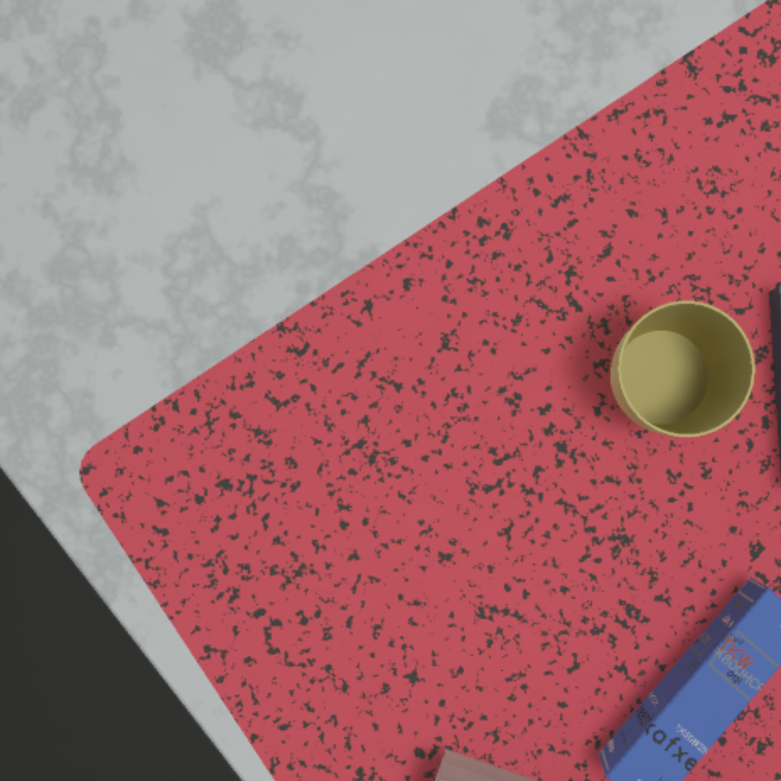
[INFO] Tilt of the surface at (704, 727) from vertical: 90 degrees
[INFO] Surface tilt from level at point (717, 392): 84 degrees
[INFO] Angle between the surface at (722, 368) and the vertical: 5 degrees
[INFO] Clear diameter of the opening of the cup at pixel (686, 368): 5.3 cm
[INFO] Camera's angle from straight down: 6 degrees
